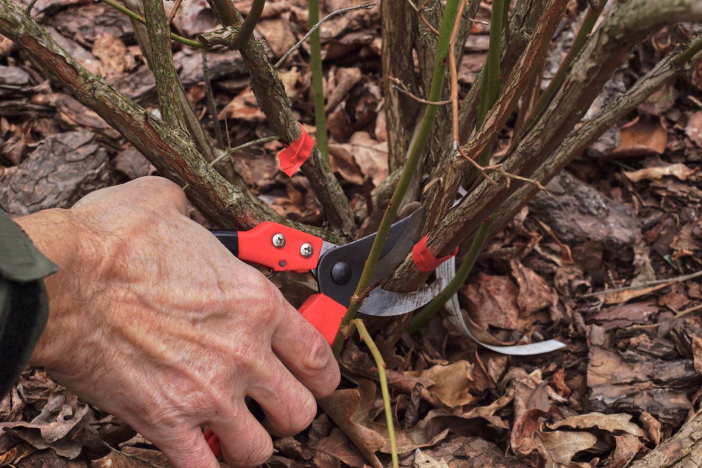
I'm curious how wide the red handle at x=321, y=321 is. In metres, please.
0.021 metres
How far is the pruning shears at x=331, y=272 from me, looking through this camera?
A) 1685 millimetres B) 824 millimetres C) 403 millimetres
C
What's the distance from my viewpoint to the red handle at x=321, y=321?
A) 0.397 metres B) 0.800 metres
A
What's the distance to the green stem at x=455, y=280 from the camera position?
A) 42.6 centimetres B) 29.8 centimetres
A
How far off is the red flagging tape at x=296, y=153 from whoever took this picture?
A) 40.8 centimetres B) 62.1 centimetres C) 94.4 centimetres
A
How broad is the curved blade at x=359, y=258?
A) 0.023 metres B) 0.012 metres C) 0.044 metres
A
